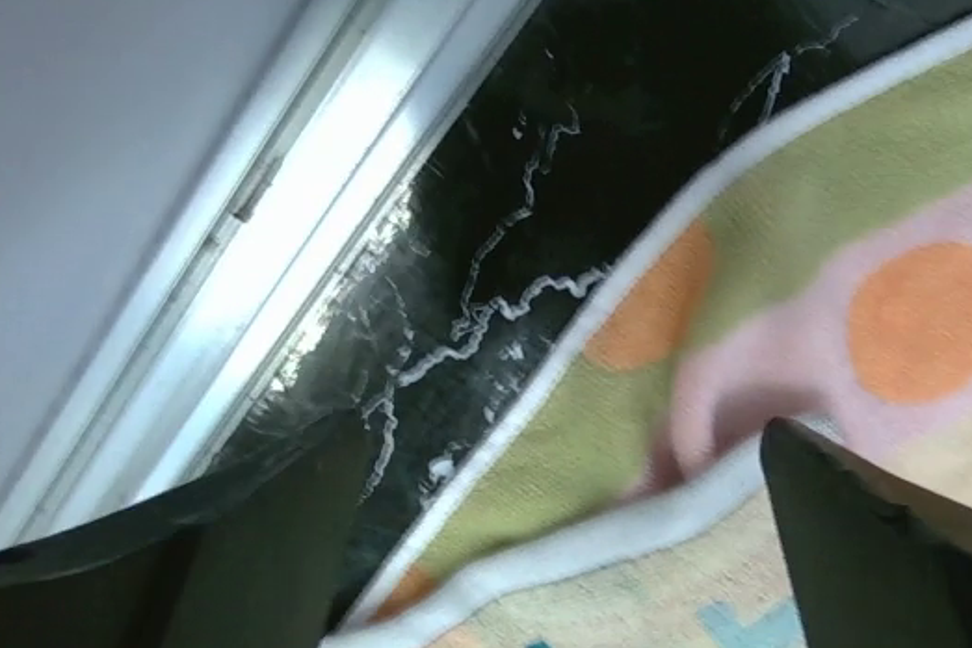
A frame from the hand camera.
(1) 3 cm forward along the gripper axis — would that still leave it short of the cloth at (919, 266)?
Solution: Yes.
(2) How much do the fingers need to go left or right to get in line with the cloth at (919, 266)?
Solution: Close to 0.089 m to the right.
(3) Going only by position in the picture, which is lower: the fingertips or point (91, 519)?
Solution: In the picture, point (91, 519) appears lower than the fingertips.
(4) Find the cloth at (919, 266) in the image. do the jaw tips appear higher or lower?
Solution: In the image, the jaw tips appear lower than the cloth at (919, 266).
